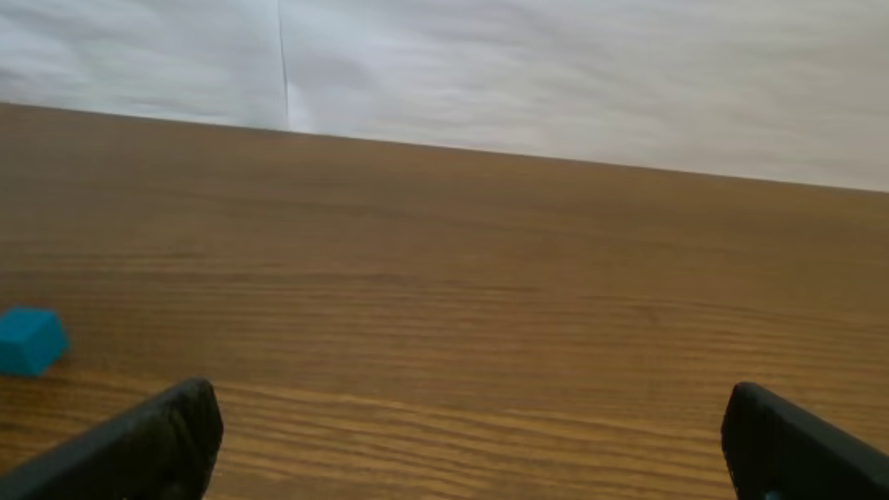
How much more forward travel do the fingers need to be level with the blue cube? Approximately 14.9 cm.
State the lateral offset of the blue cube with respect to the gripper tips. 25.1 cm left.
